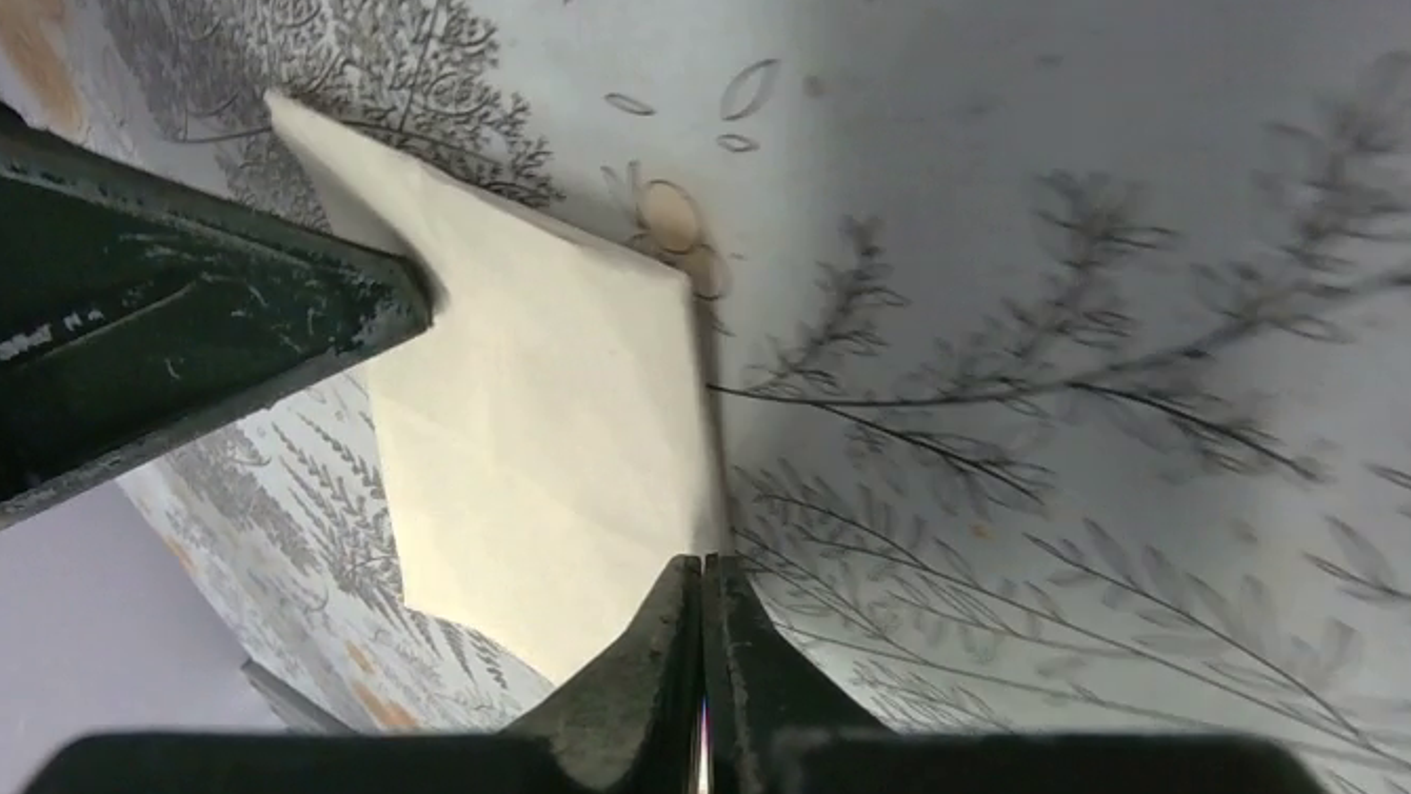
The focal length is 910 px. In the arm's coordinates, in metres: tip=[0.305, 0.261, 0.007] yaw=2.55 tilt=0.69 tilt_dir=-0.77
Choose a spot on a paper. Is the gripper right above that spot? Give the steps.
Paper: pixel (548, 464)
Going straight down, the gripper lands at: (721, 561)
Gap right in the image ≈ -0.038 m
Gap up in the image ≈ 0.002 m
Image right, in the arm's axes = (cos(yaw), sin(yaw)) = (cos(2.55), sin(2.55)) = (-0.830, 0.558)
Image up, in the arm's axes = (-sin(yaw), cos(yaw)) = (-0.558, -0.830)
Move = gap right * image right + gap up * image up = -0.038 * (-0.830, 0.558) + 0.002 * (-0.558, -0.830) = (0.030, -0.023) m
Target = tip + move = (0.305, 0.261) + (0.030, -0.023) = (0.335, 0.238) m
Length of the move = sqrt(0.030^2 + (-0.023)^2) = 0.038 m
Lined up (within 0.02 m)? 0.038 >= 0.02, so no
